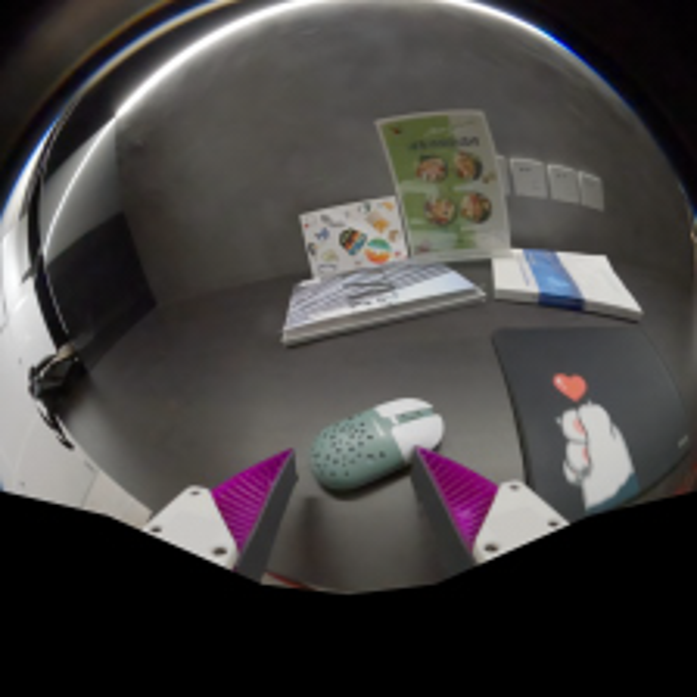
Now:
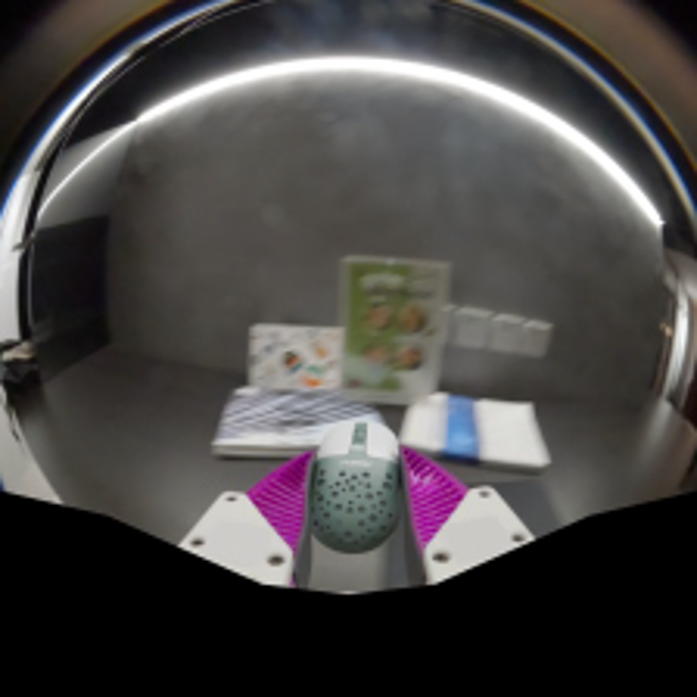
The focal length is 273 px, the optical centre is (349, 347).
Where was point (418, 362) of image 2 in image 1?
[487, 211]
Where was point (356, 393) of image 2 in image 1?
[429, 257]
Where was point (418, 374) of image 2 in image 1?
[490, 226]
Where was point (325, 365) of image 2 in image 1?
[388, 237]
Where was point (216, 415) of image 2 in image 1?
[280, 313]
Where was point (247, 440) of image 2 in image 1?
[321, 317]
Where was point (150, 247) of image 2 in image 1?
[172, 194]
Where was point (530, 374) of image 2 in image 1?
[596, 228]
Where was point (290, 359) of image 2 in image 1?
[349, 238]
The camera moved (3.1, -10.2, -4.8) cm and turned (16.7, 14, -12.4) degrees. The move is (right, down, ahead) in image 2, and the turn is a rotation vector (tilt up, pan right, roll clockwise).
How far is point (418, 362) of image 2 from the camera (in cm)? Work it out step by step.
Same point in image 1: (487, 211)
Lens distortion: too large to triangulate
Depth by eye ~ 57.4 cm
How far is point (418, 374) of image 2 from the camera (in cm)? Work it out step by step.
Same point in image 1: (490, 226)
Lens distortion: too large to triangulate
Depth by eye ~ 58.2 cm
